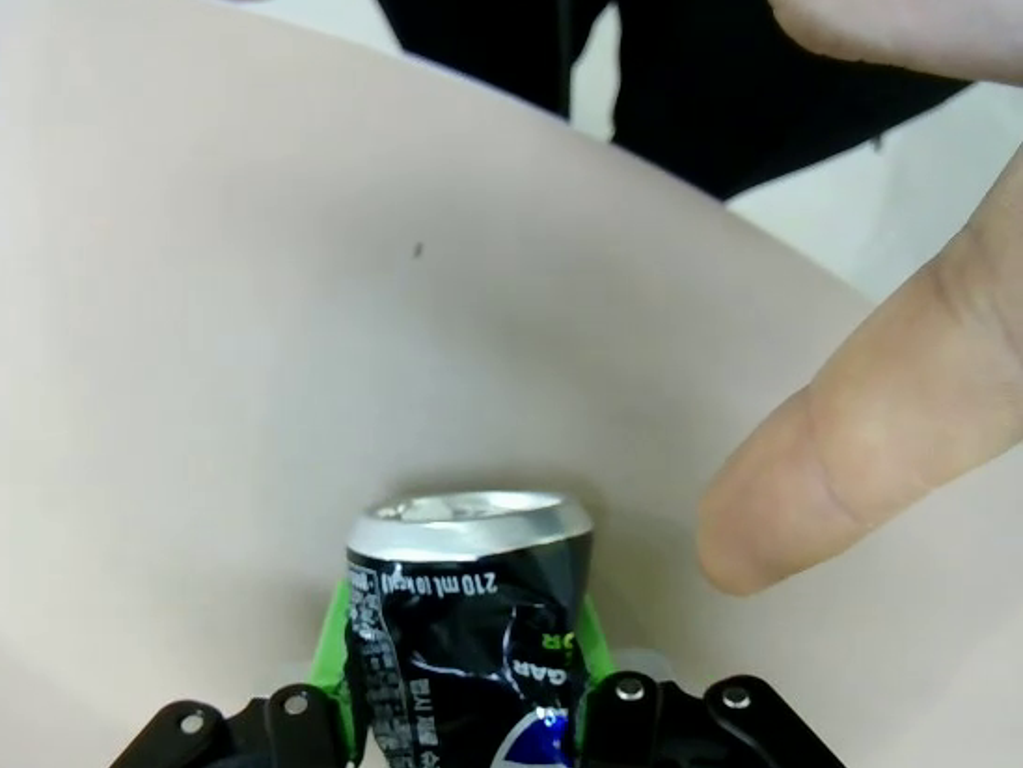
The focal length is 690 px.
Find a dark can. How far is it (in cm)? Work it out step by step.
Position in the image: (466, 666)
Endpoints: (351, 667), (584, 667)
Size in pixels = 584 - 351 = 233 px
Real size ≈ 4.2 cm
Depth = focal length · real size / size in pixels = 690 · 4.2 / 233 = 12.4 cm
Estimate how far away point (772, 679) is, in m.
0.158
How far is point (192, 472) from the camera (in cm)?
16.8
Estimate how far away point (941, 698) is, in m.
0.154
